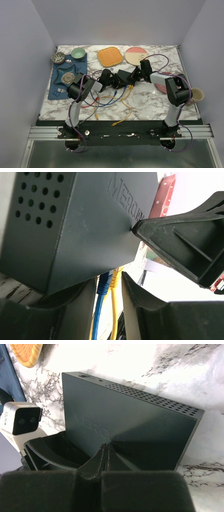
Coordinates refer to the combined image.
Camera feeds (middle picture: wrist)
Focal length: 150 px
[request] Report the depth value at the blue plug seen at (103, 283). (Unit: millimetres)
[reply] 140 millimetres
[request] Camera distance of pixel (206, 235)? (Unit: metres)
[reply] 0.15 metres
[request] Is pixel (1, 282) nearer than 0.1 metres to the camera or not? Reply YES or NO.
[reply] YES
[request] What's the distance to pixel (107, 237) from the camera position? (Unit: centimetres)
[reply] 9 centimetres
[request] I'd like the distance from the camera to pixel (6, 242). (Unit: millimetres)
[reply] 57 millimetres
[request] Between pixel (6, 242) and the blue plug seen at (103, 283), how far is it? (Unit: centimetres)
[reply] 9 centimetres
